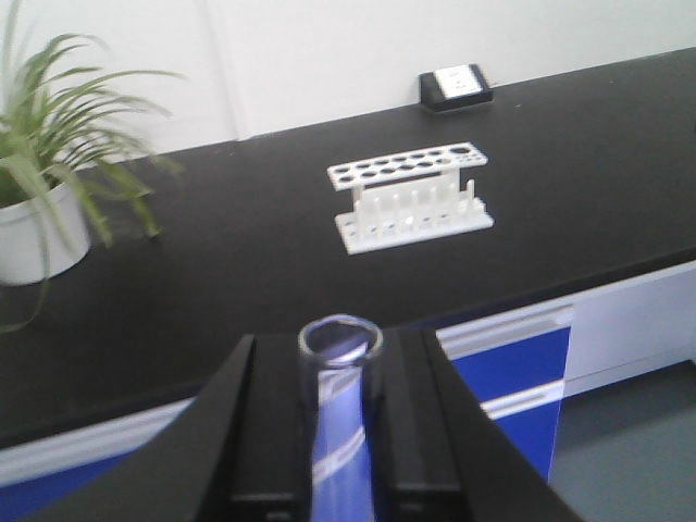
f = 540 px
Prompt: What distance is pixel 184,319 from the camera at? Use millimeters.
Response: 663 mm

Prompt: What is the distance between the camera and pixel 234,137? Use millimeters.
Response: 1196 mm

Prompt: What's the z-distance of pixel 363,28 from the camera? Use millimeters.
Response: 1161 mm

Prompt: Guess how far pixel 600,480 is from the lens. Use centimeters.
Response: 123.4 cm

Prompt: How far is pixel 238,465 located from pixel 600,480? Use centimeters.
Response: 140.8 cm

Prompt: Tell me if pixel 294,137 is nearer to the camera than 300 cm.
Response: Yes

